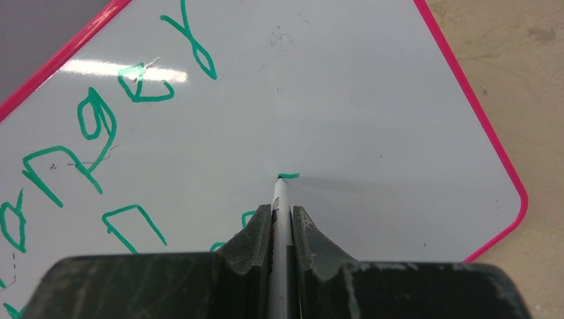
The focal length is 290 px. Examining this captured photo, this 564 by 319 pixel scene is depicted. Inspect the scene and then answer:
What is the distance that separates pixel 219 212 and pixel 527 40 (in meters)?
0.342

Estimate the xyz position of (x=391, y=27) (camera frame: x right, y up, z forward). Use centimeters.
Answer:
(6.3, 8.2, 17.3)

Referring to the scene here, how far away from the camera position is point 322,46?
17.1cm

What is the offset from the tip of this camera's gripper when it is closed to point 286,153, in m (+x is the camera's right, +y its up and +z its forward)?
(0.001, 0.033, 0.039)

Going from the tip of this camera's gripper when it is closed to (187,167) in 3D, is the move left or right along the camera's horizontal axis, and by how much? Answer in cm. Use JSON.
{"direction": "left", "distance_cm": 6.0}

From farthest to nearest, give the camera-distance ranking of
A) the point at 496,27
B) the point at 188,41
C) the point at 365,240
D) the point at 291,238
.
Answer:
1. the point at 496,27
2. the point at 365,240
3. the point at 188,41
4. the point at 291,238

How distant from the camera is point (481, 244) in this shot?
9.10 inches

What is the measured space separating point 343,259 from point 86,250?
7.27 inches

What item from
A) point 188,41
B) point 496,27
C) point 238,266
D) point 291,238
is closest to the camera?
point 238,266

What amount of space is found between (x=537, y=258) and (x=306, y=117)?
22.9cm

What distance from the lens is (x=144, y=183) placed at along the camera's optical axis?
17.9 cm

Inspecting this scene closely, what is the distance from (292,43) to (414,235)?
0.167m

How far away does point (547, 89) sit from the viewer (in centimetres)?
27.0

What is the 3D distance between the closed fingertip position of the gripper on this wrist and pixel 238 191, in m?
0.052

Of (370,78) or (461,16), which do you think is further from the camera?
(461,16)

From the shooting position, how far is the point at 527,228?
24.5 centimetres

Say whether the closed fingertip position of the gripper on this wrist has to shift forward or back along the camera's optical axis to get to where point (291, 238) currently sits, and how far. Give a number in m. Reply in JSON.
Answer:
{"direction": "back", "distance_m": 0.038}

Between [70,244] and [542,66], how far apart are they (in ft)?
1.390

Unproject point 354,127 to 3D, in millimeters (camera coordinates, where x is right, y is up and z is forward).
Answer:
(43, 24, 188)

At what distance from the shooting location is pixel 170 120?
171mm

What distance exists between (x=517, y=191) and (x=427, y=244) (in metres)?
0.081

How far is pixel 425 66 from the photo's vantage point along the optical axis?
18.4cm

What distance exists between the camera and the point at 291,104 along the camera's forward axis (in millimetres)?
178

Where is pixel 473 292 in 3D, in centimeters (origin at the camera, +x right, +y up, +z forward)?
(2.1, -1.5, 3.2)

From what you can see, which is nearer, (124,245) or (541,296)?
(124,245)

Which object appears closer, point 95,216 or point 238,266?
point 238,266

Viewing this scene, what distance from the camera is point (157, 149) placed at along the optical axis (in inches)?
6.87
